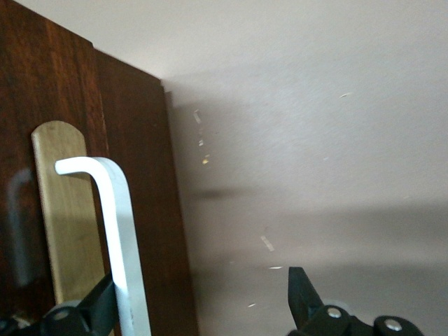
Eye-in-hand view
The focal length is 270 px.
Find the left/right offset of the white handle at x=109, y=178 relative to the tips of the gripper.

4.4 cm to the left

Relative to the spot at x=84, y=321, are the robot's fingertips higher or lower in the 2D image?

higher

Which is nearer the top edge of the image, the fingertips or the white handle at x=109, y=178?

the white handle at x=109, y=178

